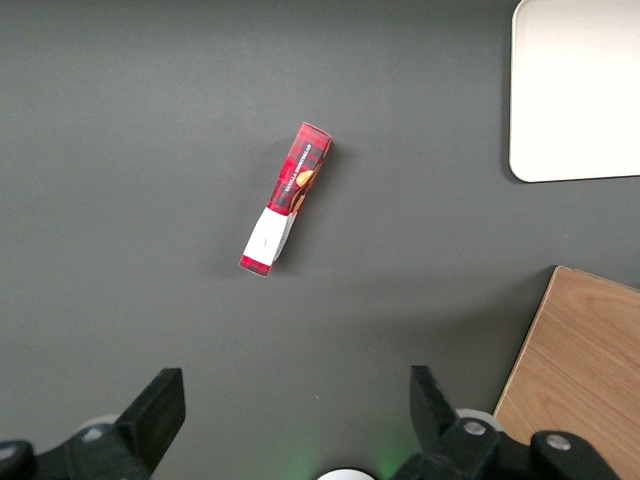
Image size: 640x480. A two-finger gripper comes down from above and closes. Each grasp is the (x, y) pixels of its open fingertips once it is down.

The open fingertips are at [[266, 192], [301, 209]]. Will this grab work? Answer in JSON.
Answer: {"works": true}

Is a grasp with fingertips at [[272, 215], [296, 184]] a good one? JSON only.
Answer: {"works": false, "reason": "too_narrow"}

